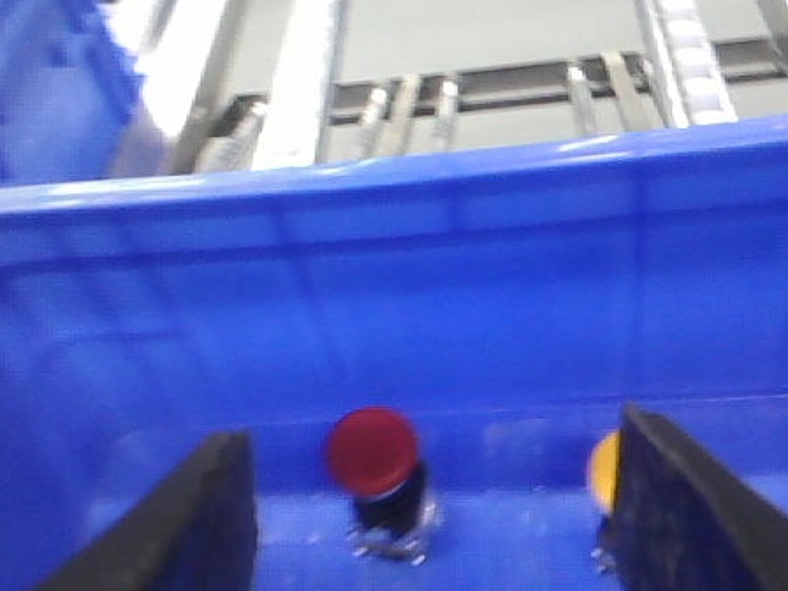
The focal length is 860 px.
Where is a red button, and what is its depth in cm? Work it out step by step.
Location: (372, 444)
Edges: (326, 452), (415, 452)
Size in pixels = 415 - 326 = 89 px
Physical size: about 3.6 cm
Depth = focal length * physical size / size in pixels = 860 * 3.6 / 89 = 34.8 cm
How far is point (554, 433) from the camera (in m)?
0.419
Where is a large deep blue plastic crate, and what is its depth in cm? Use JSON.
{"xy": [766, 282], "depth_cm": 35.6}
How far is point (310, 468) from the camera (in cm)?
42.9
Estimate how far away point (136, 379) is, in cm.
42.2
